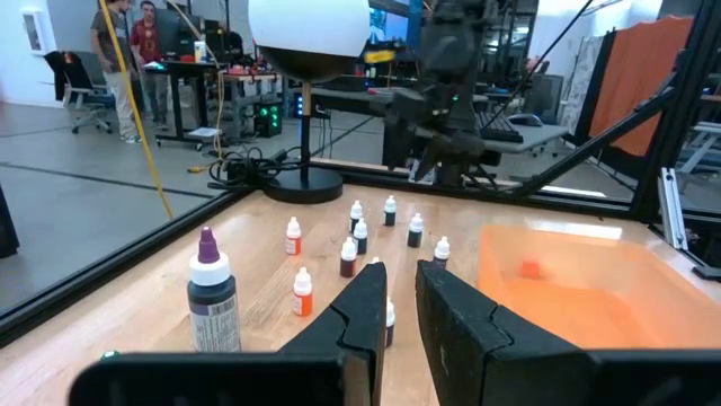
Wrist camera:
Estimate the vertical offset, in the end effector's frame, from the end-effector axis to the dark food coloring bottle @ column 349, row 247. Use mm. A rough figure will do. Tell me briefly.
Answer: You'd move 133 mm down.
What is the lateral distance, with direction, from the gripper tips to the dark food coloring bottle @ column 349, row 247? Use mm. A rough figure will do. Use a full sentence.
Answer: To be in line with the dark food coloring bottle @ column 349, row 247, the fingertips should slide 27 mm to the left.
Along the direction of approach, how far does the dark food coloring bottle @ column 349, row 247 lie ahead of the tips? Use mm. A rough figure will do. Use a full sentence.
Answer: For the fingertips to be even with the dark food coloring bottle @ column 349, row 247, the arm must advance 286 mm.
